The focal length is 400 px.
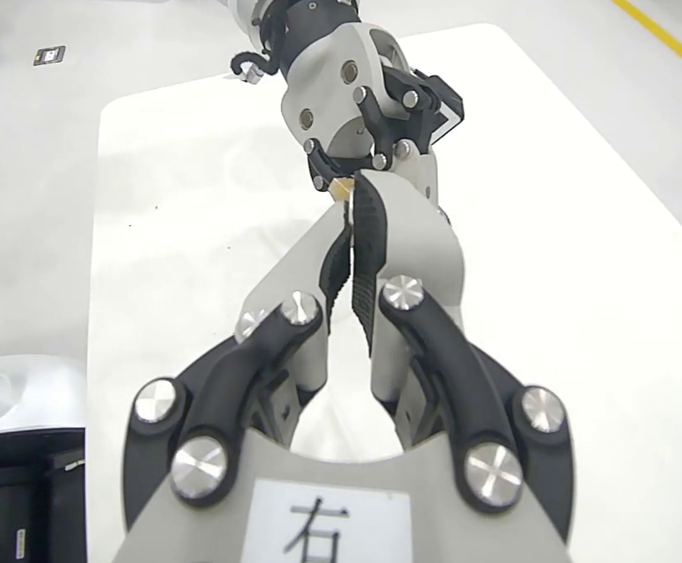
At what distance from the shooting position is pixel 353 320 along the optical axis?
1.215 ft

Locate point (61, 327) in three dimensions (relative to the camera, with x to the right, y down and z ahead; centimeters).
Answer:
(-82.2, 14.3, 116.0)

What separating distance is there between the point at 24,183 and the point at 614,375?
1.807 m

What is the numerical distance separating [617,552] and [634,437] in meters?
0.082

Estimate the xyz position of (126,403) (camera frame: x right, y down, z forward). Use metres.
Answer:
(-0.182, 0.104, 0.351)

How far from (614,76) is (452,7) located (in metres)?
0.837

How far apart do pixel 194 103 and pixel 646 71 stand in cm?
201.2

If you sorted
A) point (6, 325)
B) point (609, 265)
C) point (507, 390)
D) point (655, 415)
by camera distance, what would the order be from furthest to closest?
point (6, 325) → point (609, 265) → point (655, 415) → point (507, 390)

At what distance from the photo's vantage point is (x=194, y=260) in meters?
0.402

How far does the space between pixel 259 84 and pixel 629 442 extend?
54.6 centimetres

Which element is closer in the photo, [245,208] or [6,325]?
[245,208]

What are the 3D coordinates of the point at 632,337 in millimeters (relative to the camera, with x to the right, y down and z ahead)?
(258, 49, 359)

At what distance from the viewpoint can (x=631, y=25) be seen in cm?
172.4

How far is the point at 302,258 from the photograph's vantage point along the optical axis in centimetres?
10.4

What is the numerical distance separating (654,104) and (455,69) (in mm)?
1549

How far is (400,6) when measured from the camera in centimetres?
181.3

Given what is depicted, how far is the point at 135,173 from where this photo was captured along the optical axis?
1.470ft

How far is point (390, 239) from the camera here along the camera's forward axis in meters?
0.098

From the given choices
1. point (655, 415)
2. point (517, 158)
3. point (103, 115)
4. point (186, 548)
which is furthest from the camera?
point (103, 115)

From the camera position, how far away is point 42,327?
3.795ft

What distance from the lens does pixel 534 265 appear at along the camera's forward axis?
0.388m

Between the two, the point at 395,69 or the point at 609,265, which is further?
the point at 609,265

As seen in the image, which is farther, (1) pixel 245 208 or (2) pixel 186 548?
(1) pixel 245 208
